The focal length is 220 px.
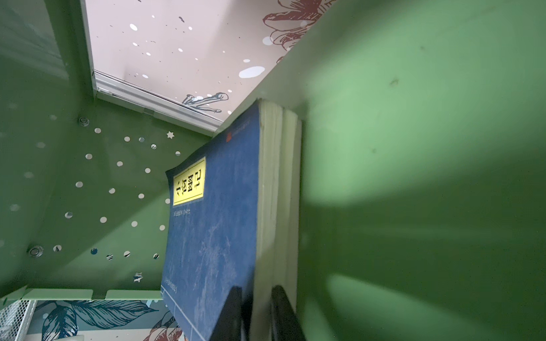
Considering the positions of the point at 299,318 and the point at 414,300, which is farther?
the point at 299,318

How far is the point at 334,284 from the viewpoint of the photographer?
98 mm

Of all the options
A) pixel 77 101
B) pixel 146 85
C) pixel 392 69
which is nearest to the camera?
pixel 392 69

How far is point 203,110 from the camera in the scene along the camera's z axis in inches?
25.44

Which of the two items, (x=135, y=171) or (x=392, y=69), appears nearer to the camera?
(x=392, y=69)

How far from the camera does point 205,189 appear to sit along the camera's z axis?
165mm

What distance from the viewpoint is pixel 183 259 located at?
0.18 meters

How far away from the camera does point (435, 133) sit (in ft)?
0.25

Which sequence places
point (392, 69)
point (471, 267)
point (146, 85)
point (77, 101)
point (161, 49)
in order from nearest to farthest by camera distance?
1. point (471, 267)
2. point (392, 69)
3. point (77, 101)
4. point (161, 49)
5. point (146, 85)

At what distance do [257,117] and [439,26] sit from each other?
7.5 cm

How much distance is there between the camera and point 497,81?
0.217 feet

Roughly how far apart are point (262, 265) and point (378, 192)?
5.5cm

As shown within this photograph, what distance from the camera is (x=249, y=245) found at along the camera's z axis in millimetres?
102

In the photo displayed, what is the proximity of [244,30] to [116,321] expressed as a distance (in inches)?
26.44

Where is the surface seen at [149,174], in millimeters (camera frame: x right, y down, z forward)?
(-150, 4, 261)

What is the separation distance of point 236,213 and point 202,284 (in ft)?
0.18

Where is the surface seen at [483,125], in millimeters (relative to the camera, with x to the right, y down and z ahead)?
(58, -12, 67)

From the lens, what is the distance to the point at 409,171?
81mm

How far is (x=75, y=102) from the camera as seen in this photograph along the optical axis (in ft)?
0.72

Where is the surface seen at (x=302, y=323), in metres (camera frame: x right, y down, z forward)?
(0.013, 0.067, 0.107)

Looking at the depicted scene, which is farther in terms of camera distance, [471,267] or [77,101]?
[77,101]

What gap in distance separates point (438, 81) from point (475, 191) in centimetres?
3.5

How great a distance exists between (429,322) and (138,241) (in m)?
0.26
